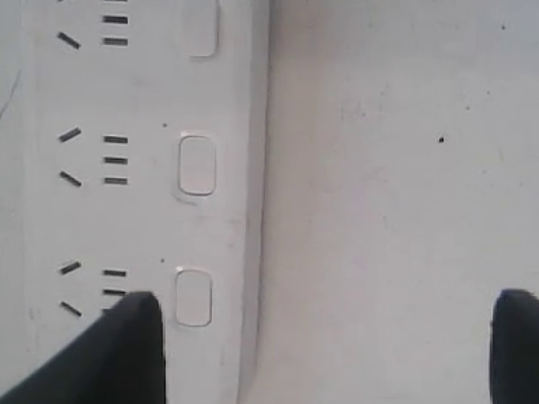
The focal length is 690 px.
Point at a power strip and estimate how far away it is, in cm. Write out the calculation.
Pixel: (150, 63)
Edge pixels: (24, 149), (264, 149)
Apparent size = 264 - 24 = 240 px
Actual size ~ 7.6 cm
Distance = focal length * actual size / apparent size = 690 * 7.6 / 240 = 21.9 cm
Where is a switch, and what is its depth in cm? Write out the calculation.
Pixel: (194, 298)
Edge pixels: (193, 270), (193, 326)
Apparent size = 326 - 270 = 56 px
Actual size ~ 1.8 cm
Distance = focal length * actual size / apparent size = 690 * 1.8 / 56 = 22.2 cm
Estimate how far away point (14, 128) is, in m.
0.249
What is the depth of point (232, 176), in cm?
21.2
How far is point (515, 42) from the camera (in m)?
0.218
